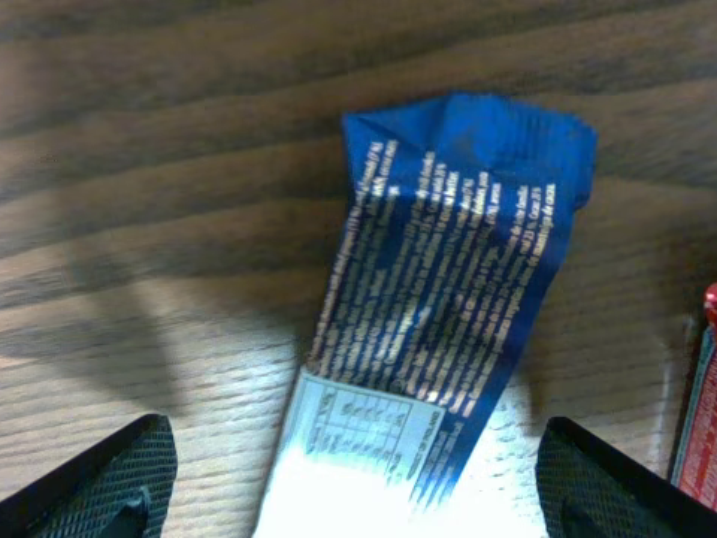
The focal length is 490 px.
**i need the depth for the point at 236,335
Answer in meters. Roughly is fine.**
0.10 m.

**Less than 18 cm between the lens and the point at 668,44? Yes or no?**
Yes.

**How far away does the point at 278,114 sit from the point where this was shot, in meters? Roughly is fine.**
0.08 m.

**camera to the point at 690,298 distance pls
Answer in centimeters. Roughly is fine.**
9 cm.

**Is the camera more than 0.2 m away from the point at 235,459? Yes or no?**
No.

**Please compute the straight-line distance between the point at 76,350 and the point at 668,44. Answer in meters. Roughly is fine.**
0.12 m.

